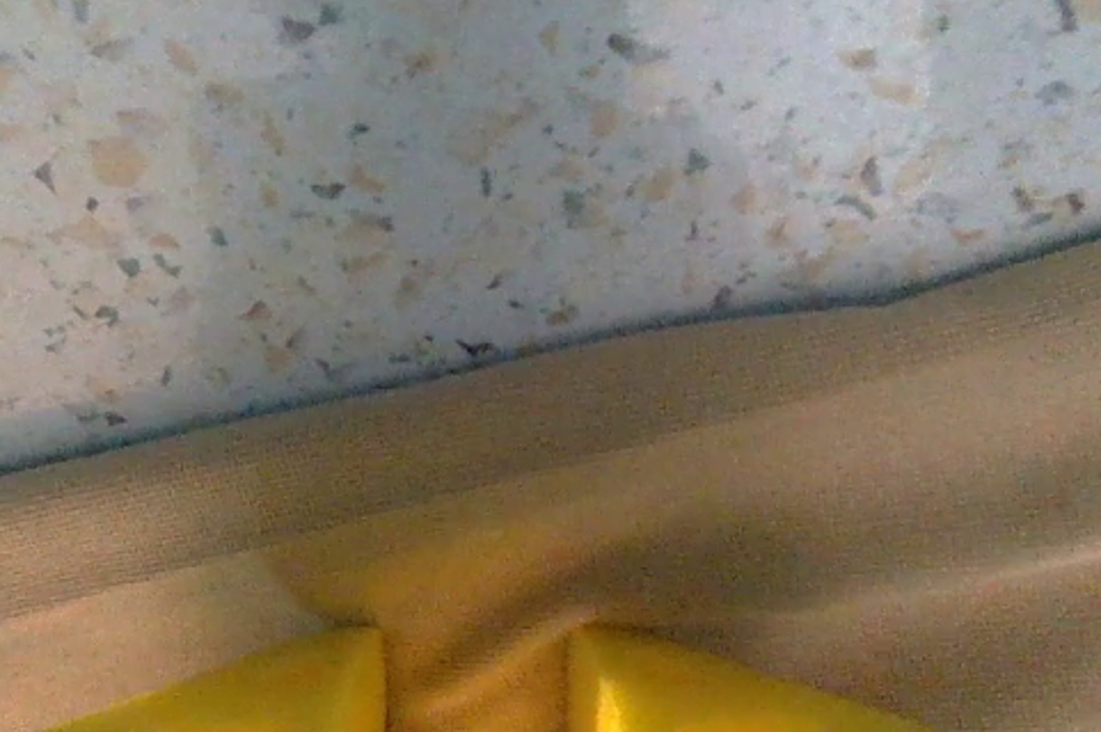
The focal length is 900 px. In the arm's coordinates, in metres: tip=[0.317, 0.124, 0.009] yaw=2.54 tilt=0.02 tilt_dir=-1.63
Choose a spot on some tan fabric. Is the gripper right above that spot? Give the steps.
Tan fabric: pixel (912, 506)
Going straight down, the gripper lands at: (474, 666)
Gap right in the image ≈ 0.039 m
Gap up in the image ≈ 0.022 m
Image right, in the arm's axes = (cos(yaw), sin(yaw)) = (cos(2.54), sin(2.54)) = (-0.824, 0.566)
Image up, in the arm's axes = (-sin(yaw), cos(yaw)) = (-0.566, -0.824)
Move = gap right × image right + gap up × image up = 0.039 × (-0.824, 0.566) + 0.022 × (-0.566, -0.824) = (-0.045, 0.004) m
Target = tip + move = (0.317, 0.124) + (-0.045, 0.004) = (0.272, 0.128) m
Distance to move = √((-0.045)² + 0.004²) = 0.045 m
Lined up (within 0.02 m)? 0.045 ≥ 0.02, so no
